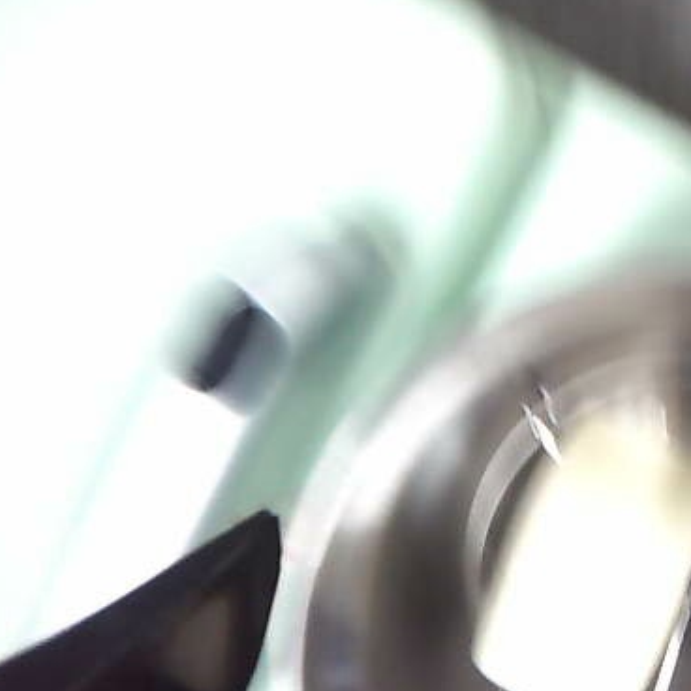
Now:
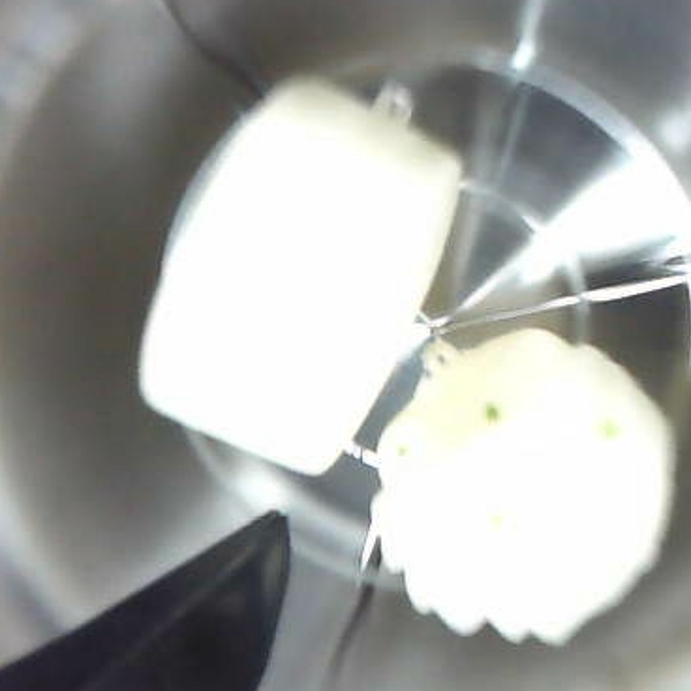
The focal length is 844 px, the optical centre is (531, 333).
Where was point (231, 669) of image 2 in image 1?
on the gripper
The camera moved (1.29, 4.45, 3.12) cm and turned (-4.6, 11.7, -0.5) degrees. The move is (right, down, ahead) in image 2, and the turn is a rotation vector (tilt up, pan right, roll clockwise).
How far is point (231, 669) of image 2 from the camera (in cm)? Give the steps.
Same point in image 1: it moves with the camera, so can't triangulate
Depth by eye ≈ 10.3 cm
